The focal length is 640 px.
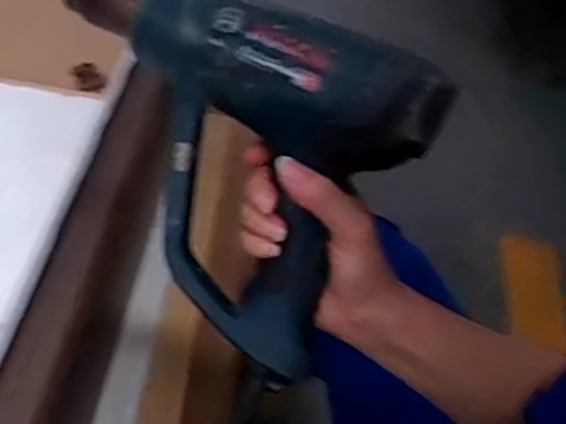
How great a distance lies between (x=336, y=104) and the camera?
0.34 metres

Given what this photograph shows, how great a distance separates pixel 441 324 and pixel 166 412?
17.84 inches

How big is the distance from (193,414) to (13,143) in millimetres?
512

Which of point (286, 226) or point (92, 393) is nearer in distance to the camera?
point (286, 226)

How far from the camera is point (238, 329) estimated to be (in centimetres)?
37.2

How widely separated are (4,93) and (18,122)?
61 mm

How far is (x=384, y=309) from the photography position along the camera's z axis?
1.268ft

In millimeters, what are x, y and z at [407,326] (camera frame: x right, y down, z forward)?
(73, 68, 396)

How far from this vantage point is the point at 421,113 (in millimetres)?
336

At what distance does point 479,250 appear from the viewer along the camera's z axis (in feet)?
3.57

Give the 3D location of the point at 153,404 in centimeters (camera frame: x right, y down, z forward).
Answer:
(-15.5, 23.0, 75.3)

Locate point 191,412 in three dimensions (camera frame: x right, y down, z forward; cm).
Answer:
(-11.0, 24.1, 76.3)

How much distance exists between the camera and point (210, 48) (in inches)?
13.62

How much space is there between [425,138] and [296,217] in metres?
0.08

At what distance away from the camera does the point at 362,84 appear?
0.34 metres

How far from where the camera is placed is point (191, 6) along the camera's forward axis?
0.34 metres

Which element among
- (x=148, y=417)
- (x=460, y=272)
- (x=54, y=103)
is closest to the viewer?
(x=148, y=417)

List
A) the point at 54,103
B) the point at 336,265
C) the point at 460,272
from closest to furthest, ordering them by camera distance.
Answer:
the point at 336,265, the point at 54,103, the point at 460,272

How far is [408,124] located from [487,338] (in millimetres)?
166

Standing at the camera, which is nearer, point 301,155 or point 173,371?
point 301,155

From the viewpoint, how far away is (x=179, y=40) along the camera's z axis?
34.9 cm

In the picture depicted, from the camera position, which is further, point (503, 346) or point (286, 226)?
point (503, 346)

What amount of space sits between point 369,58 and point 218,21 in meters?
0.08
